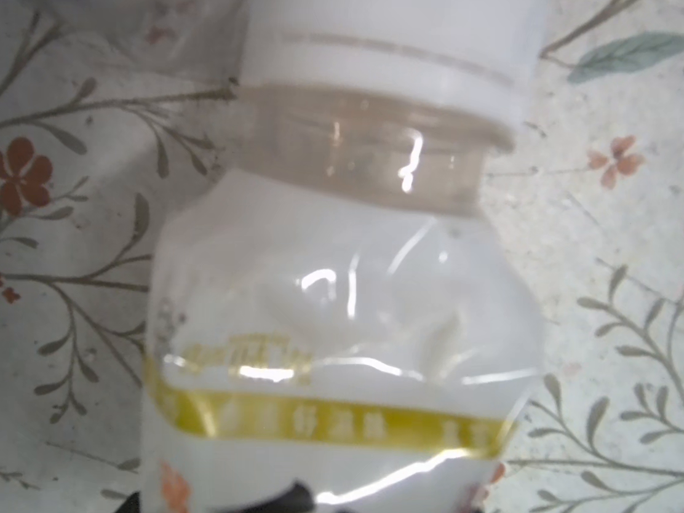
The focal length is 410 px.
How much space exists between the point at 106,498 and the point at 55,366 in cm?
3.9

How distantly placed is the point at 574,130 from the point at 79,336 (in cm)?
12.4

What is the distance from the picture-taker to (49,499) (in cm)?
10.5

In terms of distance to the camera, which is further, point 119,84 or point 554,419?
point 554,419

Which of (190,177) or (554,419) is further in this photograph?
(554,419)

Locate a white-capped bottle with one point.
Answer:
(342, 305)

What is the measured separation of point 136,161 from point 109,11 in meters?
0.028

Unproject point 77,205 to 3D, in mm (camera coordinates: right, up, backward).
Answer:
(-61, 11, -90)

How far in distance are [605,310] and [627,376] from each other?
19 mm

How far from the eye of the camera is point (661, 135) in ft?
0.331

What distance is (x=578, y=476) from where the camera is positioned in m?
0.119

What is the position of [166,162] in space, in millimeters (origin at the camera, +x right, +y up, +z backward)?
(-40, 20, -90)

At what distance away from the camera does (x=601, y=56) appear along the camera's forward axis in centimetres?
9.6

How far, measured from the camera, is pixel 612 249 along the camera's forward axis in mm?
106

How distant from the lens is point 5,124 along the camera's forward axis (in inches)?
3.32

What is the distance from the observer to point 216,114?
0.292 ft

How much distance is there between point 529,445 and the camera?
11.5 centimetres
